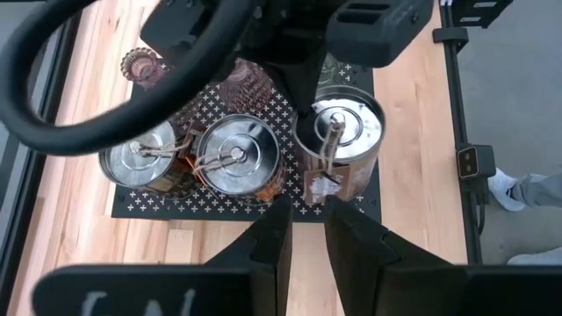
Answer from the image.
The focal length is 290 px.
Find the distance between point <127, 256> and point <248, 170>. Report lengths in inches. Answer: 13.3
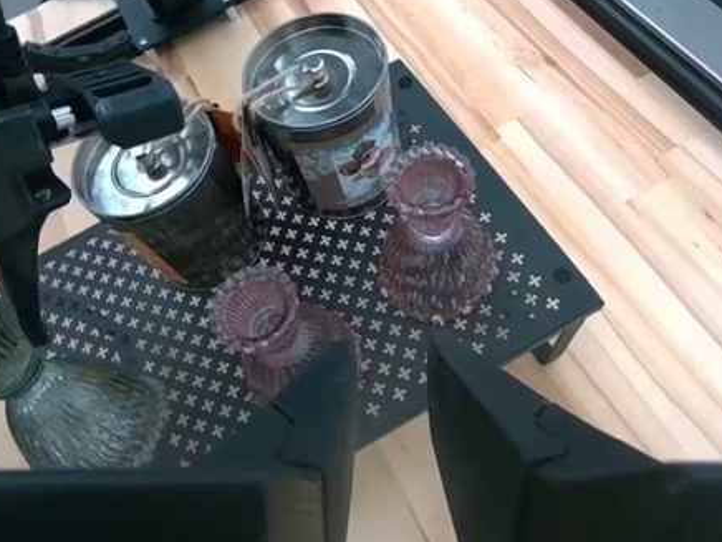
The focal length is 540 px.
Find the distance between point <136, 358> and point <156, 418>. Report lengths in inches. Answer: 2.3
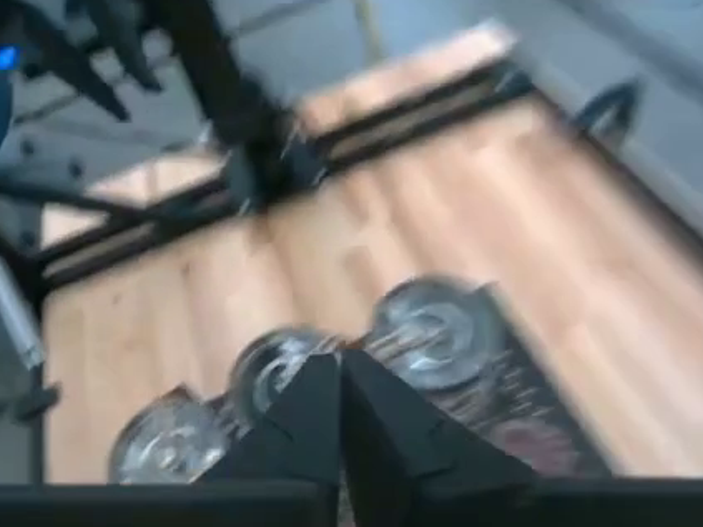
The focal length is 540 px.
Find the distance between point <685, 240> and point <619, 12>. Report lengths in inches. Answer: 85.5
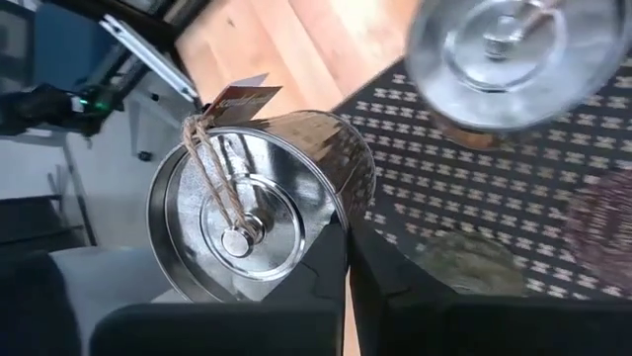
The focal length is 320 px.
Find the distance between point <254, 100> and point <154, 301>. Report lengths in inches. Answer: 36.9
